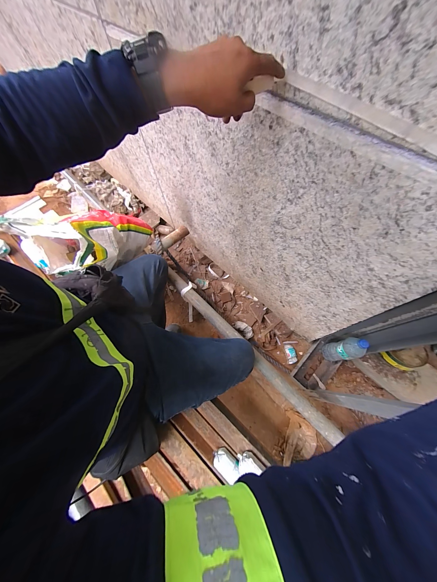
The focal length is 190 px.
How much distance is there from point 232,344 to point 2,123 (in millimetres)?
600

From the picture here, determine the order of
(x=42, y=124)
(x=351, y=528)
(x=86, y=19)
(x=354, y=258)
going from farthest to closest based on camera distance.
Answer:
(x=86, y=19)
(x=354, y=258)
(x=42, y=124)
(x=351, y=528)

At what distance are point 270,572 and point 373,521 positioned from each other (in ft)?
0.20

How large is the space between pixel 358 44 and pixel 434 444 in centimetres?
42.1

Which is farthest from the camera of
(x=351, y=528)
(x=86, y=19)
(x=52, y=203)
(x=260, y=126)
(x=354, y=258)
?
(x=52, y=203)

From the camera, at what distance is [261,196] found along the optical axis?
0.52 meters

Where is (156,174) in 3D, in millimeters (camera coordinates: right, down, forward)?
(-283, -541, 900)

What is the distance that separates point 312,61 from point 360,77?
0.249 feet

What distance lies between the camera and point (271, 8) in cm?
26.6

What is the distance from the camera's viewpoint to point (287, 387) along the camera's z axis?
25.64 inches

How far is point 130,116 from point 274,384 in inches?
29.31

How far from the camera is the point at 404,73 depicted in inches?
8.75

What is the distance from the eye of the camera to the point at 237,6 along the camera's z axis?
291 mm

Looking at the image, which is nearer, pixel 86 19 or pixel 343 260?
pixel 343 260

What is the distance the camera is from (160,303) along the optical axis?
2.547ft

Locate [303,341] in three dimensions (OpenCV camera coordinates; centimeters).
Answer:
(45.7, 27.1, 102.7)

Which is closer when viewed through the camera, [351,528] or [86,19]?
[351,528]

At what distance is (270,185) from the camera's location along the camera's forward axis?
0.48 m

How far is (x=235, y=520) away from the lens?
0.337 feet

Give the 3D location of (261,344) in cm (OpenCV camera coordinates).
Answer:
(22.7, 27.6, 101.1)

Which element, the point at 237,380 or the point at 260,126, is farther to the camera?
the point at 237,380

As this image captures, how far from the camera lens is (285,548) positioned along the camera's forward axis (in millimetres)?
94

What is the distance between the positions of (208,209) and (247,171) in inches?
11.71
